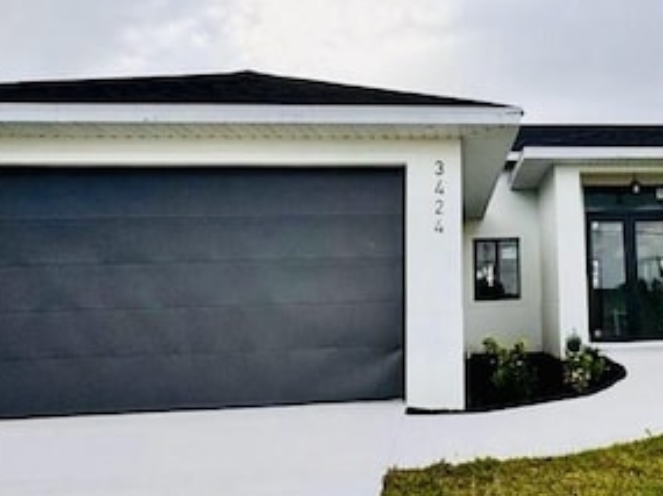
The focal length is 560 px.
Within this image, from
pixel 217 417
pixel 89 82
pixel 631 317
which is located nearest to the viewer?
pixel 217 417

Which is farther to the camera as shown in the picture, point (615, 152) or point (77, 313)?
point (615, 152)

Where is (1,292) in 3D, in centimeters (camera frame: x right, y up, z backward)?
(-344, -49, -716)

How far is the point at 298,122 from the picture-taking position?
625cm

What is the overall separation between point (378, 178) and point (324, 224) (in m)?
0.84

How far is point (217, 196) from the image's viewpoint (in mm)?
7026

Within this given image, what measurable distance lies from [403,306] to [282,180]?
207 centimetres

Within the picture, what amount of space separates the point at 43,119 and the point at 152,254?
1704 millimetres

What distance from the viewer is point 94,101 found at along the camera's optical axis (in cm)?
659

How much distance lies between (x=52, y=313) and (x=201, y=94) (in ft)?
9.59

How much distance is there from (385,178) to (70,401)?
4.22 meters

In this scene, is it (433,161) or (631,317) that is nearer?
(433,161)

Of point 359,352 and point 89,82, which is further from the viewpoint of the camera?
point 89,82

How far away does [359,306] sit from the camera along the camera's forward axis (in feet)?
21.6

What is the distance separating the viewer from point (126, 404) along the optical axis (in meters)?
6.86

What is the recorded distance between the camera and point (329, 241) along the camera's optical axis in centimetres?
673

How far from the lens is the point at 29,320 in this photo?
7.07 meters

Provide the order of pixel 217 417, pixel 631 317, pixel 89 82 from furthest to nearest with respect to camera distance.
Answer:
pixel 631 317 → pixel 89 82 → pixel 217 417

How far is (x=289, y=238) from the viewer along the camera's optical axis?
682 centimetres

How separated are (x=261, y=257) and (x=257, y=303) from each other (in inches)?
21.2

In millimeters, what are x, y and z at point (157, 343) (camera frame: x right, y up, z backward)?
(-1831, -1070, -6891)

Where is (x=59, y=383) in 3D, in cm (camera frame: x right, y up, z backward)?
(-282, -148, -699)

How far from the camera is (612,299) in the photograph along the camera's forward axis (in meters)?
9.49
